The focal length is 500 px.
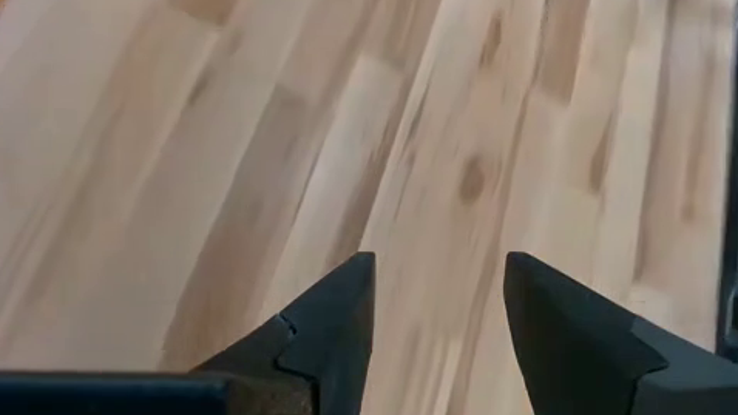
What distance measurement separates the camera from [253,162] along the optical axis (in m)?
0.315

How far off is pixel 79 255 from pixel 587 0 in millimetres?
444

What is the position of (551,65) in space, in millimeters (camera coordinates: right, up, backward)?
(154, 119, -407)

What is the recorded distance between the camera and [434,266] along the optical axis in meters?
0.338

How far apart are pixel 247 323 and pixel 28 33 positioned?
8.13 inches

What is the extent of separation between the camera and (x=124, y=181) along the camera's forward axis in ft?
0.952

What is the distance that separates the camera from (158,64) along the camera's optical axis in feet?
1.012

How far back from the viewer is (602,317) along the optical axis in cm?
7.3

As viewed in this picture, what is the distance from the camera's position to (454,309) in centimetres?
33.7

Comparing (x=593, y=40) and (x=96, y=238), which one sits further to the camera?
(x=593, y=40)

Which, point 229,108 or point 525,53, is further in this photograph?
point 525,53

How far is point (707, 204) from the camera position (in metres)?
0.432

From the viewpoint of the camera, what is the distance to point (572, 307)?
3.02 inches

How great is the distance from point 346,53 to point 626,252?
27.0 centimetres

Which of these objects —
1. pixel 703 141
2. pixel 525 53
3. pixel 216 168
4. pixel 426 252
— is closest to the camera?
pixel 216 168

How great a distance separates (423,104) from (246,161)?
133 millimetres

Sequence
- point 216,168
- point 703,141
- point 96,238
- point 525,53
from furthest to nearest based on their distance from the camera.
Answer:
point 703,141
point 525,53
point 216,168
point 96,238

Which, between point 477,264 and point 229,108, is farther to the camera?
point 477,264

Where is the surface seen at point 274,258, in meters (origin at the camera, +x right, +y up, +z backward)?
(-0.057, -0.030, -0.307)

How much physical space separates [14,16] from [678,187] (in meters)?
0.503

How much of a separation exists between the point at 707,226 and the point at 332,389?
18.64 inches

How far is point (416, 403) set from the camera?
31.6 cm

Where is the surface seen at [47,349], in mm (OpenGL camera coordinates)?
(-162, -71, -264)
